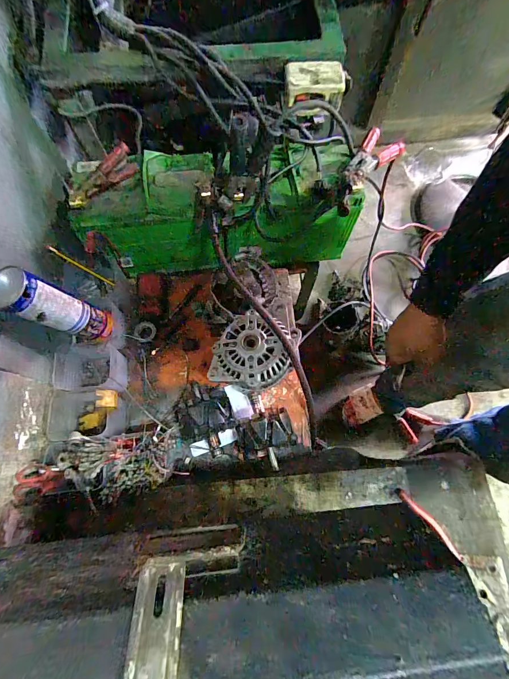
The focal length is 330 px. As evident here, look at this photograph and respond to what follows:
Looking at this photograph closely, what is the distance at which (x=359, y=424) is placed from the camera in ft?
3.62

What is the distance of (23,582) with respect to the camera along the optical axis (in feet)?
0.98

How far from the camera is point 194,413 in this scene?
22.77 inches

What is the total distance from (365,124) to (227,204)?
3.324 feet

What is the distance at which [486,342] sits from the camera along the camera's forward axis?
52.1 cm

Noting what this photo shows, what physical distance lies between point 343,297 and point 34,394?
964 mm

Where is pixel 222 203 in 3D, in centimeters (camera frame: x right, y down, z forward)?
(-6.2, -26.7, 64.7)

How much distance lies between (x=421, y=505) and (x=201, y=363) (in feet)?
1.58

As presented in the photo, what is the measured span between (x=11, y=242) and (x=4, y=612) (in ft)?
1.65

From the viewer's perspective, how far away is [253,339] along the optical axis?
57.2 cm

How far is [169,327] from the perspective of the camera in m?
0.72

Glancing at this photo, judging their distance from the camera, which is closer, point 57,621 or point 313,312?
point 57,621

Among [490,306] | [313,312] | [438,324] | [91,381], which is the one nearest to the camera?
[490,306]

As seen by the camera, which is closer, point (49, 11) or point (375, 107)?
point (49, 11)

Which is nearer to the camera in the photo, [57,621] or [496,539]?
[57,621]

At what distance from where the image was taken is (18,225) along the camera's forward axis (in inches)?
22.09

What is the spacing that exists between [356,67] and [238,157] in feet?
2.84

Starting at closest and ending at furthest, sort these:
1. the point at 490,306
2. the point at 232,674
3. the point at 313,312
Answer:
the point at 232,674, the point at 490,306, the point at 313,312

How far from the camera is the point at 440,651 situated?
235 millimetres

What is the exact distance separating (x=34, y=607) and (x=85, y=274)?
59.3cm

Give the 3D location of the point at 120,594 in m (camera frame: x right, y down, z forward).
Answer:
(-0.114, 0.217, 0.275)

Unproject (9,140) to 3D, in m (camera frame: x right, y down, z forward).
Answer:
(-0.428, -0.347, 0.585)

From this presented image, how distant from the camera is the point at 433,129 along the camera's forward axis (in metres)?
1.41
